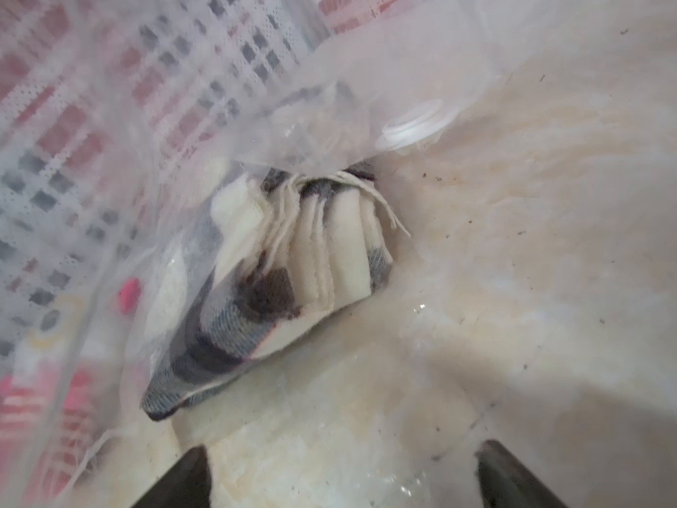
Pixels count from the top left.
Question: Please report the up or down distance, in the wrist camera image, between the gripper's pointing line and the scarf seen at (273, 281). Answer in cm. Reply in plain English.
Answer: 1.2 cm up in the wrist view.

Question: how far left-right is the scarf seen at (273, 281) relative to the hand
Answer in cm. Reply in plain English.
Answer: Roughly 3.6 cm to the left.

Question: How deep is the scarf seen at (273, 281) relative to the fingertips, in the gripper's pointing direction in cm? Reply in plain English.
Answer: 9.3 cm.

